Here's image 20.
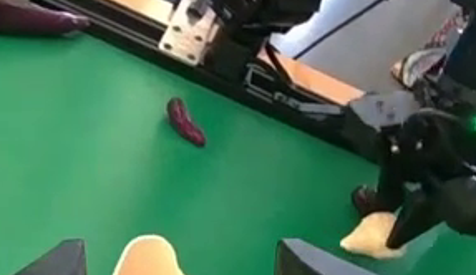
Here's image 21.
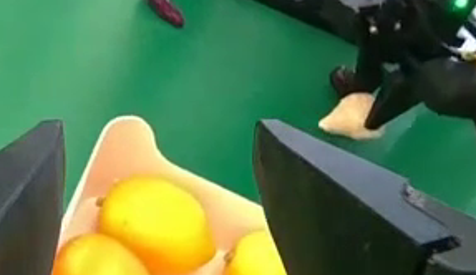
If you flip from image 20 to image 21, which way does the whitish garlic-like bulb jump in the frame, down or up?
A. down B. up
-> B
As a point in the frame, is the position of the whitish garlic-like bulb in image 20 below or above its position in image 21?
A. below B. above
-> A
